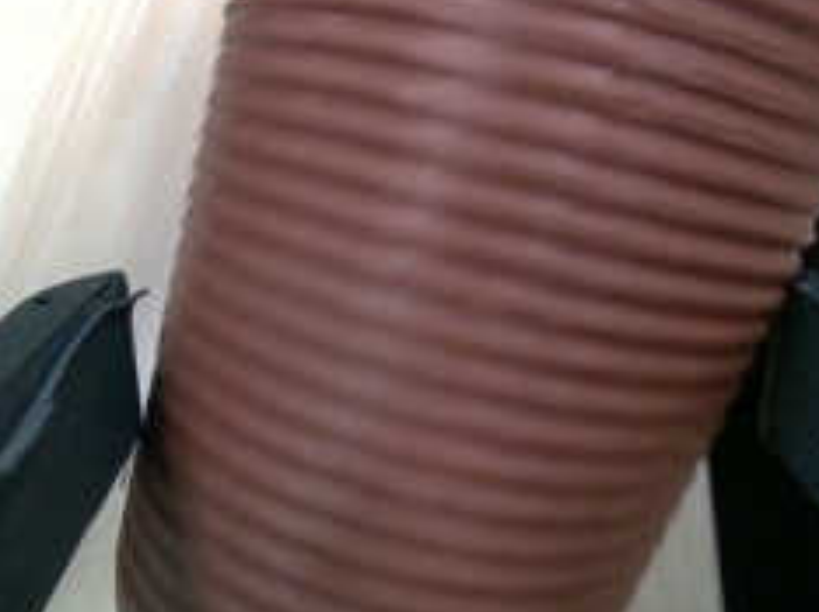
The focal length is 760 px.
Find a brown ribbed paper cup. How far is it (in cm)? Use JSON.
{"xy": [509, 274], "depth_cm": 6.5}
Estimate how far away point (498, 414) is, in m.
0.078
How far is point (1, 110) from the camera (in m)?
0.272
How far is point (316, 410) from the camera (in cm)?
8.1
